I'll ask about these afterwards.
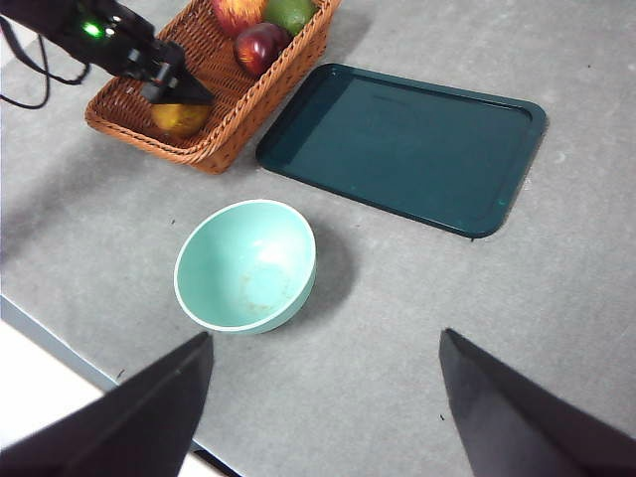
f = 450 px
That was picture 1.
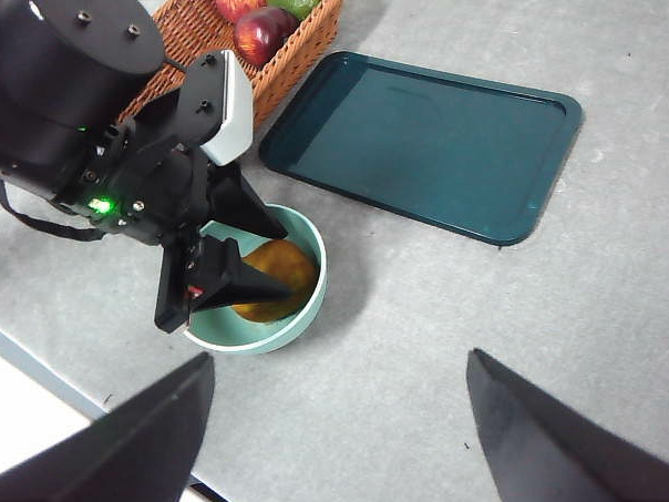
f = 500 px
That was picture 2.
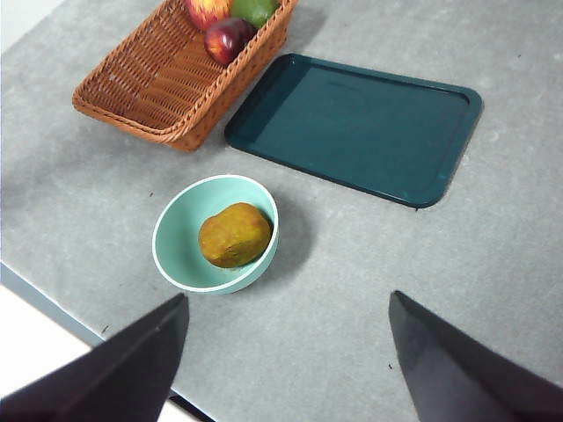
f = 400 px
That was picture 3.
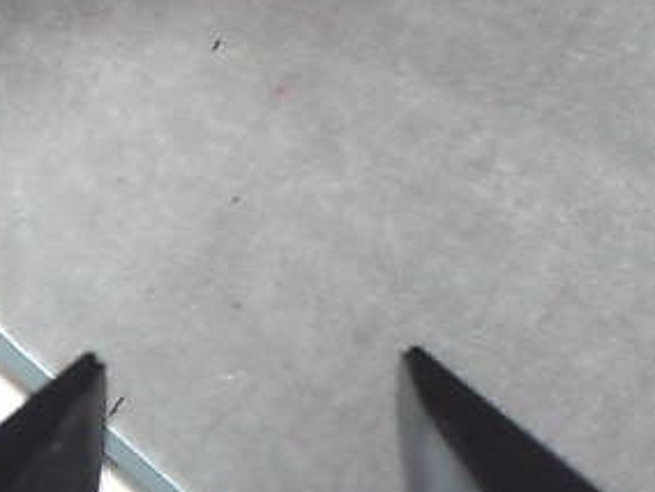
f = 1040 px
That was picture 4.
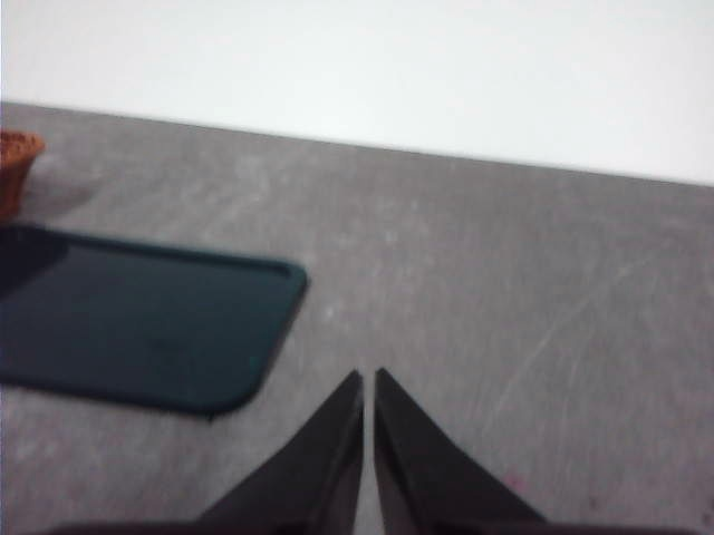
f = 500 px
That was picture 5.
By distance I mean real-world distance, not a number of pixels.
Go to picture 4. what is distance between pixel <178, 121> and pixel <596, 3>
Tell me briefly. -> roughly 174 mm
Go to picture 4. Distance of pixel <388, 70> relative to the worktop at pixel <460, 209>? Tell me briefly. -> roughly 68 mm
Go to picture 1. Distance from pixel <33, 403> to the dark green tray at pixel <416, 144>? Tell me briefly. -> ~429 mm
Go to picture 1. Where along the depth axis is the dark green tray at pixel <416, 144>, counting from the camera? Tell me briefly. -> 450 mm.
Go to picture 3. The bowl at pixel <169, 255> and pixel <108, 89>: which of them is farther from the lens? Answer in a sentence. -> Pixel <108, 89> sits farther back.
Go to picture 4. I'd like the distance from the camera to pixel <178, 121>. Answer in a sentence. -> It's about 437 mm away.
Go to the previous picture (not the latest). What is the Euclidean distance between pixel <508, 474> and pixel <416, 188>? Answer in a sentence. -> It's about 289 mm.
